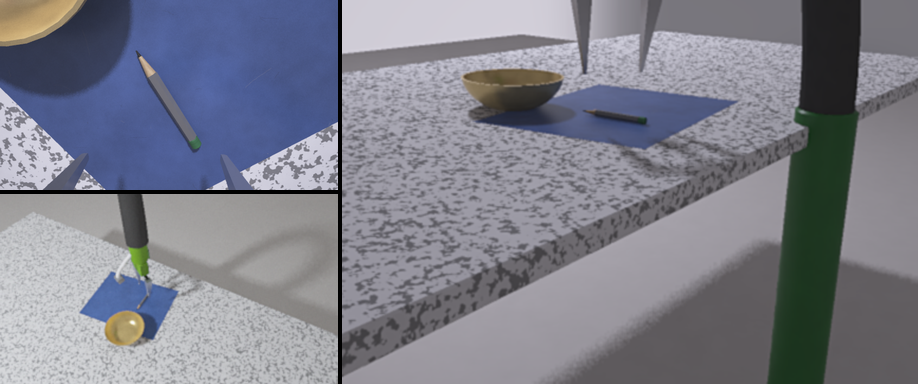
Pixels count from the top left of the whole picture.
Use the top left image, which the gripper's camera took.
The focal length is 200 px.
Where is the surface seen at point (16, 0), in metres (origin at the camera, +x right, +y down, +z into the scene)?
(-0.116, -0.072, 0.148)

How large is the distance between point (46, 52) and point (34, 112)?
0.063m

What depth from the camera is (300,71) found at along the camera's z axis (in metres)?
0.169

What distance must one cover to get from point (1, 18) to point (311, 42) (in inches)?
9.42

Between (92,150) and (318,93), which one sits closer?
(318,93)

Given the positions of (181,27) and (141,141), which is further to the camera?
(141,141)

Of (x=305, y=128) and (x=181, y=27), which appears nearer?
(x=181, y=27)

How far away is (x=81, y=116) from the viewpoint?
0.189 m

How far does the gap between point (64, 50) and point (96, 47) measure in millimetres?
28

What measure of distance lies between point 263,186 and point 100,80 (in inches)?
7.91

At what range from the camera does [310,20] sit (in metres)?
0.155

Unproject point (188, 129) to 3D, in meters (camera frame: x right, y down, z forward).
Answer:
(0.018, 0.031, 0.180)

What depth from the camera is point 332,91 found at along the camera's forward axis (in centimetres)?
17.4

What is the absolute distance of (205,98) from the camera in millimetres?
179

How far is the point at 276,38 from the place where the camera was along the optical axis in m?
0.160

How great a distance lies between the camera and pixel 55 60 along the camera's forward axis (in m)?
0.172

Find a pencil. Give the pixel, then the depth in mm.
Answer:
[170, 103], 172 mm

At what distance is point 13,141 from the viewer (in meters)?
0.202
